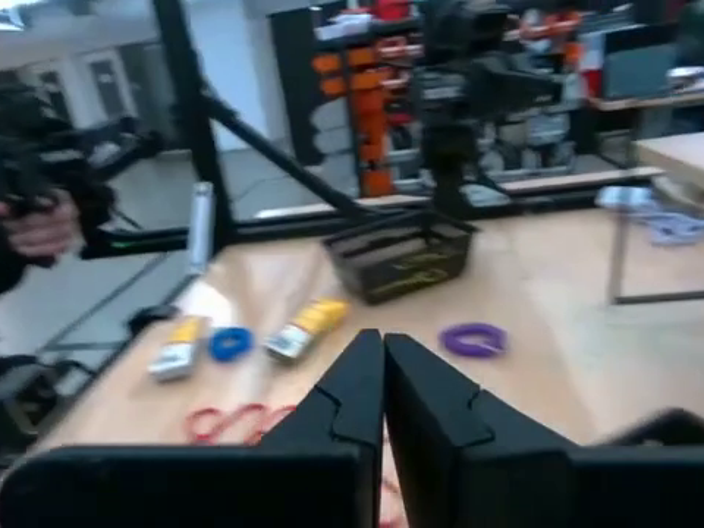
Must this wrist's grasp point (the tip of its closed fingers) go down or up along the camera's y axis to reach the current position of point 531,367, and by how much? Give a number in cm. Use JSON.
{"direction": "down", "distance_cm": 6.1}

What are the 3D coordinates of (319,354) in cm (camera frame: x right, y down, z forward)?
(-3.1, 8.2, 43.3)

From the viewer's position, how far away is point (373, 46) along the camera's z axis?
2.259 m

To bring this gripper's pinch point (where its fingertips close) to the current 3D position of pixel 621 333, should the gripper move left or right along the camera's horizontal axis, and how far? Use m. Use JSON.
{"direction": "right", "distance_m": 0.214}

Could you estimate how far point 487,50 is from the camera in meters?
0.529

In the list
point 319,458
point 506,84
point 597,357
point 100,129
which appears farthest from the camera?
point 100,129

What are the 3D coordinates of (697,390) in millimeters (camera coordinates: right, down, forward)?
(232, 85, 326)

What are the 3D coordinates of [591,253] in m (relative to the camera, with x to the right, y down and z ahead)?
(0.270, -0.012, 0.545)

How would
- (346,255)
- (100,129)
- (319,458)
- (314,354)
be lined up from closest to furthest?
(319,458) < (314,354) < (346,255) < (100,129)

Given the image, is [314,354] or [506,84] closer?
[314,354]

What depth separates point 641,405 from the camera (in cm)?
32.0

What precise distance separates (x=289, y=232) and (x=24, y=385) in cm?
43.6

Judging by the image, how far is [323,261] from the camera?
2.113 ft

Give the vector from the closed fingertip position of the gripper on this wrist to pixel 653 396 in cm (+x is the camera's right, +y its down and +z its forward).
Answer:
(19.6, 7.0, 21.6)

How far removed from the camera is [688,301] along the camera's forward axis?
1.397 ft

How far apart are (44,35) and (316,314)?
4562 millimetres

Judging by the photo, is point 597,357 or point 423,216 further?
point 423,216

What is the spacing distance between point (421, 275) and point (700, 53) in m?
2.370

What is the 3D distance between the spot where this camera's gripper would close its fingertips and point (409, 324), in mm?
354

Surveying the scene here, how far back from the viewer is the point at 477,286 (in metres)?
0.512

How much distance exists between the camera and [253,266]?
0.665 m

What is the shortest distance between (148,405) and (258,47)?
401.4 cm

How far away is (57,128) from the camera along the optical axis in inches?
26.68

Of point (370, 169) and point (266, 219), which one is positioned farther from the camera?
point (370, 169)

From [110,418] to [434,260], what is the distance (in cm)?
34.5

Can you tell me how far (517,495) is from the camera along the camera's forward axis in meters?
0.043

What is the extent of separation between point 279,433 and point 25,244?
0.663m
